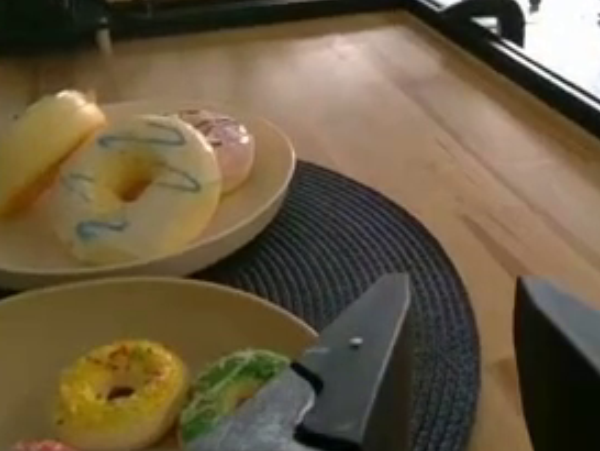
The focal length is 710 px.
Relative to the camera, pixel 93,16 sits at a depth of 0.684 m.
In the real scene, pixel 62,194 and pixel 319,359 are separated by 0.324 m, point to point.
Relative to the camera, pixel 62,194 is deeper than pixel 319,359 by 0.299 m.
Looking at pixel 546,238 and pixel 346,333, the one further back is pixel 546,238.
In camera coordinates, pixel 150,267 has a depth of 0.347 m.
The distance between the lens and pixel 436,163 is 0.465 m.
